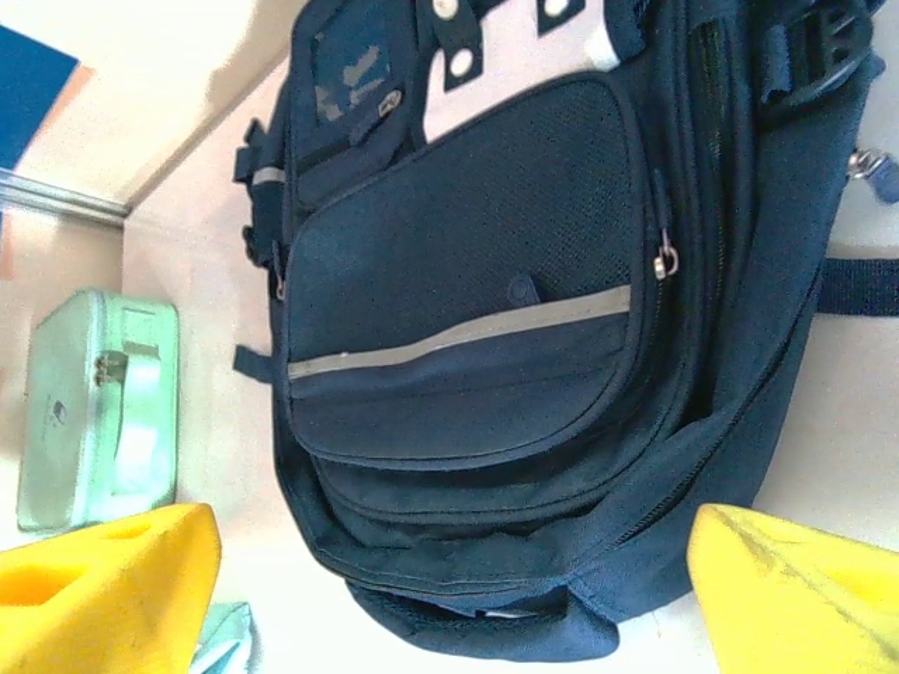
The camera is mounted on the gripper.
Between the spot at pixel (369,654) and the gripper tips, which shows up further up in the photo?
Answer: the gripper tips
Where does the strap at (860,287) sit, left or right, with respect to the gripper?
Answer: right
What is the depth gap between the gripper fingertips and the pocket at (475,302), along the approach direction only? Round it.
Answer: 16 centimeters
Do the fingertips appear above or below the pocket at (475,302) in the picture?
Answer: below
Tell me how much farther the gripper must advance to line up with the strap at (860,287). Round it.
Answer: 14 centimeters
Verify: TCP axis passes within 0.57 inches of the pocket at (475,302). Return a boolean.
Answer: false
